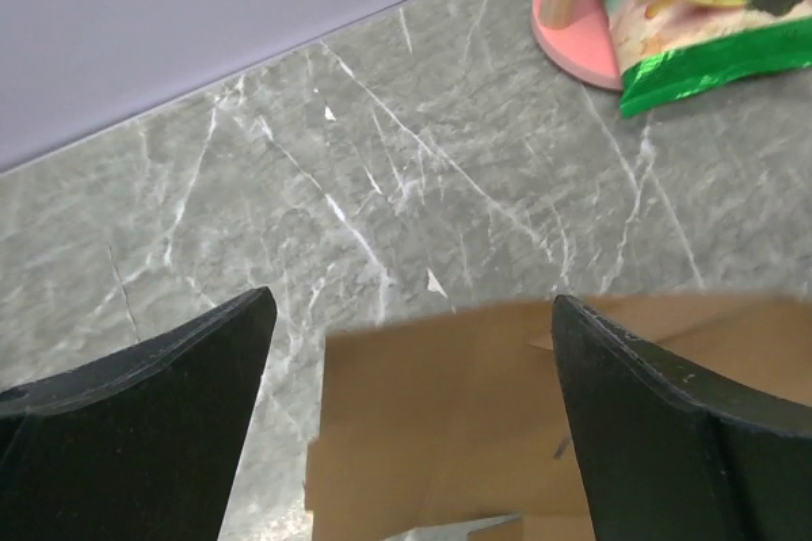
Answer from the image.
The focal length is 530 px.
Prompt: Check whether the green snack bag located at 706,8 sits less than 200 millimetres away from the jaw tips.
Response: No

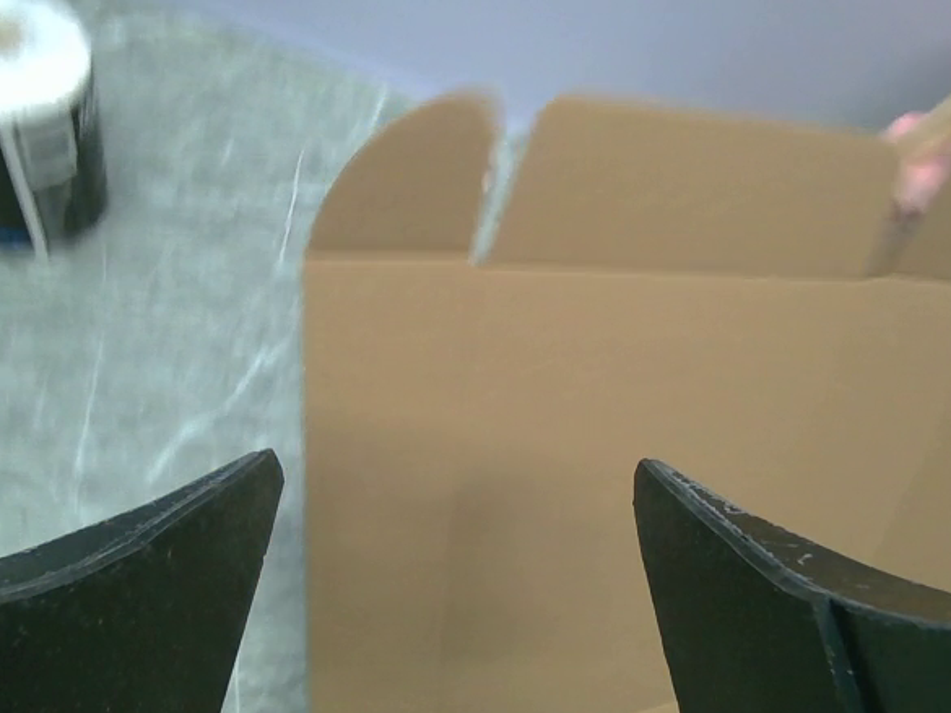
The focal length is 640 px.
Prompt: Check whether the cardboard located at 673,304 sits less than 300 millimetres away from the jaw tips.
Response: Yes

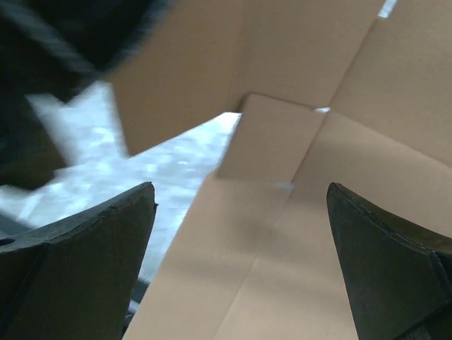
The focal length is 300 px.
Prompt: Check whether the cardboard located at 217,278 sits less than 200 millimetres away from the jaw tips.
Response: Yes

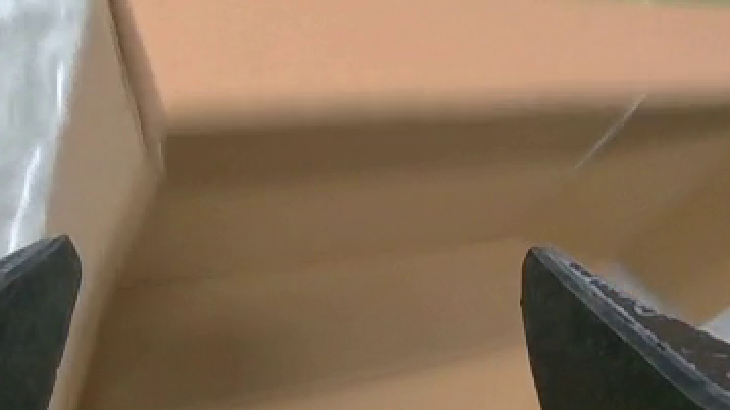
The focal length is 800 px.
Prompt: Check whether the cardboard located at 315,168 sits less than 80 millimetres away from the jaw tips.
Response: No

